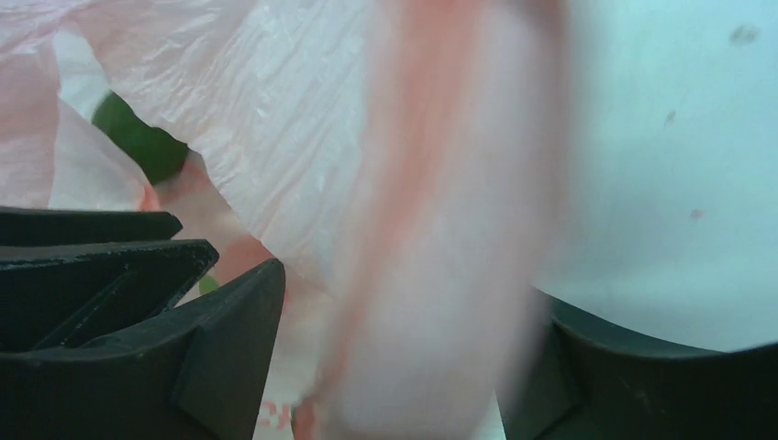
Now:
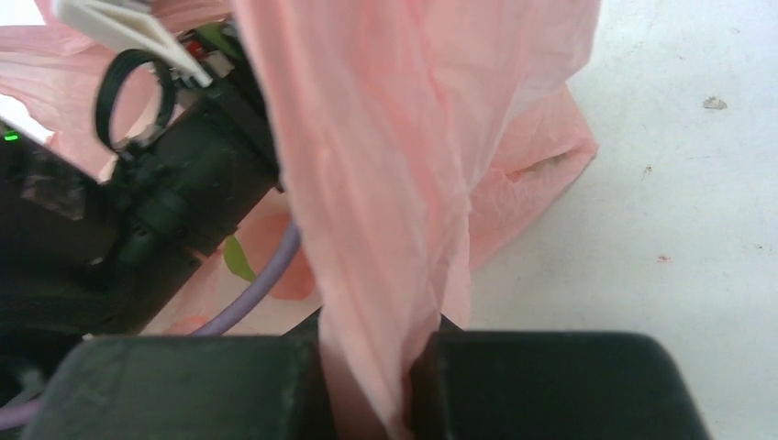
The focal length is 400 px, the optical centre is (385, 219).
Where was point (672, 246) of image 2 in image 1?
[706, 200]
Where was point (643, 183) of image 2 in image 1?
[666, 135]
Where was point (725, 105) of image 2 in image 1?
[757, 37]
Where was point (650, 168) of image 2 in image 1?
[672, 117]
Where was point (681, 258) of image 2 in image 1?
[718, 213]
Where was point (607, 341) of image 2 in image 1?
on the gripper
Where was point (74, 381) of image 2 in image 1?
on the gripper
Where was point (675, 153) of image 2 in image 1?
[701, 97]
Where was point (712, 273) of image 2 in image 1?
[757, 227]
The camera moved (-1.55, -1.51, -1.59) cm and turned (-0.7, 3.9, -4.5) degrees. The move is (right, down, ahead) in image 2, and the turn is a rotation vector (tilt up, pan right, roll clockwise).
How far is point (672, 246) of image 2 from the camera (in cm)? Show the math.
In image 1: (706, 200)
Lens distortion: small
Without the rotation = (706, 200) rotated by (0.7, -3.9, 4.5) degrees = (664, 219)
Parallax in y = 219 - 246 = -27 px
Pixels from centre = 219 - 219 = 0 px
Depth = (focal length · move down - pixels from centre · move ahead) / parallax = (400 · (-1.51) - 0 · (-1.59)) / (-27) = (-604 - 0) / (-27) = -604 / (-27) = 22.4 cm
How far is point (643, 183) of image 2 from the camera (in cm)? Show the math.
In image 1: (666, 135)
Lens distortion: small
Without the rotation = (666, 135) rotated by (0.7, -3.9, 4.5) degrees = (633, 154)
Parallax in y = 154 - 183 = -29 px
Pixels from centre = 154 - 219 = -65 px
Depth = (focal length · move down - pixels from centre · move ahead) / parallax = (400 · (-1.51) - (-65) · (-1.59)) / (-29) = (-604 - 103.35) / (-29) = -707.35 / (-29) = 24.4 cm
